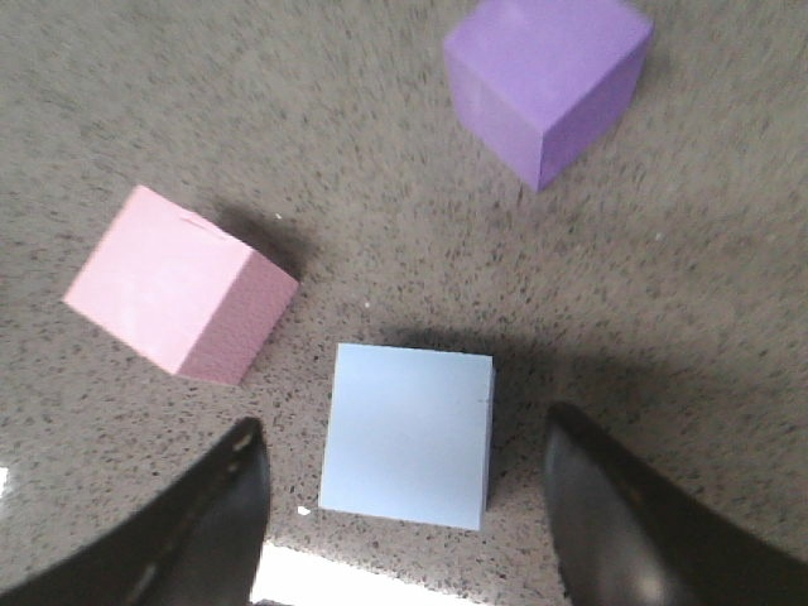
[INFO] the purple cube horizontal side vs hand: Right
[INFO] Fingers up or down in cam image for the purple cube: Up
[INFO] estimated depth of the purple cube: 24.9 centimeters
